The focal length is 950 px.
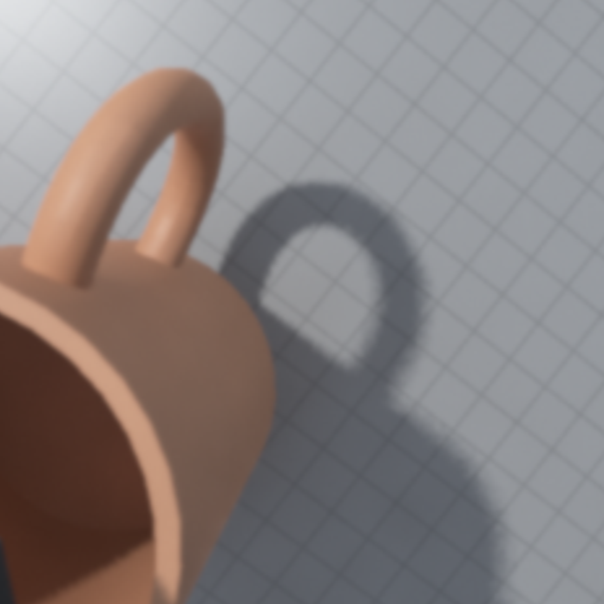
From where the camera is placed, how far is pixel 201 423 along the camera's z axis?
148 mm

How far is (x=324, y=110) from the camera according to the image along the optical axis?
0.23 meters

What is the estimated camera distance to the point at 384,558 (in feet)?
0.78

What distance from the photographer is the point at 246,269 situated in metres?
0.23
